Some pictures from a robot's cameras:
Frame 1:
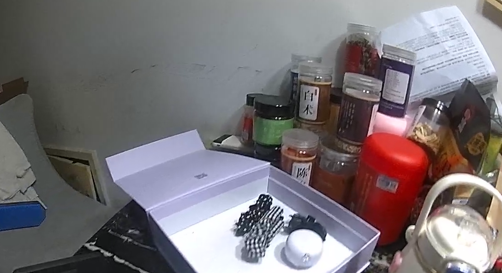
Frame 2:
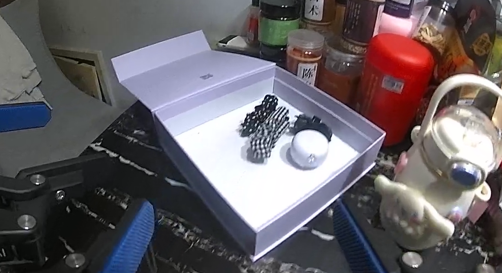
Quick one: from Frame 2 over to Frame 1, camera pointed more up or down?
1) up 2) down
1)
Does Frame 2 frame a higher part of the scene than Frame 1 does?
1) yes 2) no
2)
